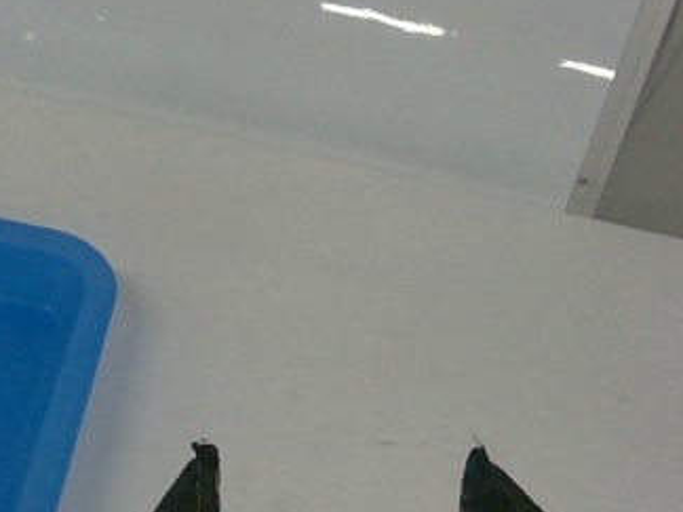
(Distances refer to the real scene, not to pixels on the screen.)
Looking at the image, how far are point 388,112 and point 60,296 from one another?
252 millimetres

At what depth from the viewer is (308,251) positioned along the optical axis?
1.511 feet

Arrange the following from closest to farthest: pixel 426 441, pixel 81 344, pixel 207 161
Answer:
pixel 81 344
pixel 426 441
pixel 207 161

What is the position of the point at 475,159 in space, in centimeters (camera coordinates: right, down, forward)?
(8.3, -6.0, 55.6)

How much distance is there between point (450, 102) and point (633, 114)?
116mm

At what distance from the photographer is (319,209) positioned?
1.606 feet

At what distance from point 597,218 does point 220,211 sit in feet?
0.89

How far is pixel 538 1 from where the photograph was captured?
0.53 m

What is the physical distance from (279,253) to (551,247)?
17.0cm

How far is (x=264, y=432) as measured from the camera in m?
0.37

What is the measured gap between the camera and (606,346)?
18.41 inches

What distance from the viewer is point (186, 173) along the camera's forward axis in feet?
1.58

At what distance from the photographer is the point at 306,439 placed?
1.216ft

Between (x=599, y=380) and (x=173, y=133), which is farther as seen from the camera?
(x=173, y=133)

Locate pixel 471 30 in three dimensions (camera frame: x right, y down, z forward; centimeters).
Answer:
(7.6, -13.4, 52.9)

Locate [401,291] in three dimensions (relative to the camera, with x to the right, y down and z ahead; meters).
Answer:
(0.031, 0.020, 0.457)

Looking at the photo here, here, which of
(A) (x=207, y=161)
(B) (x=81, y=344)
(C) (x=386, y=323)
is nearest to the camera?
(B) (x=81, y=344)

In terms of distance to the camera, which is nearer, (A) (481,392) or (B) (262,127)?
(A) (481,392)

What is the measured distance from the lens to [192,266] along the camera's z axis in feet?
1.40

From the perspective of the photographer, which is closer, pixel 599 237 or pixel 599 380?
pixel 599 380

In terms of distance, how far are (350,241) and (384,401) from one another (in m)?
0.11

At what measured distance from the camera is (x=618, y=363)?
1.510ft

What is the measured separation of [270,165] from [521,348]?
179 mm
